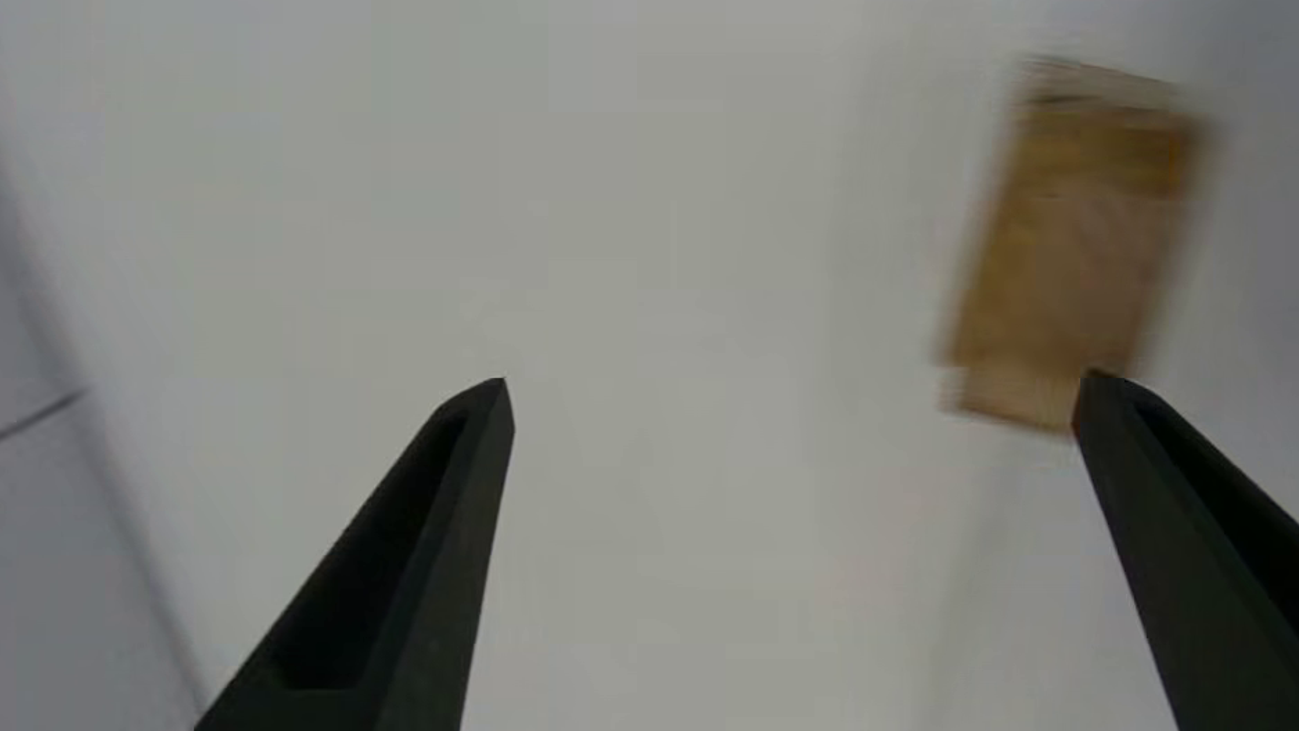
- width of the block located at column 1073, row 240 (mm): 34
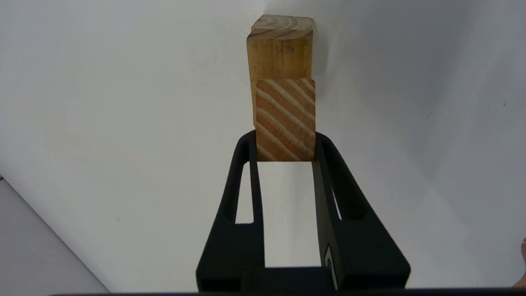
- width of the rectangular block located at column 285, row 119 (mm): 24
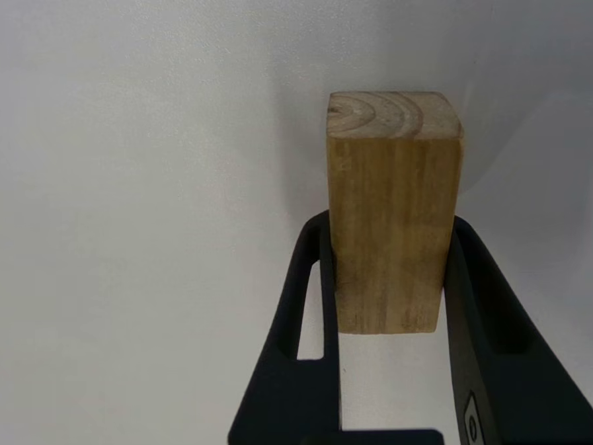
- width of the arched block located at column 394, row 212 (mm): 28
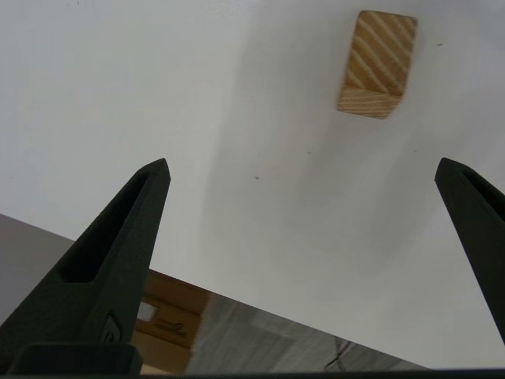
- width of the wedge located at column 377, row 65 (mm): 26
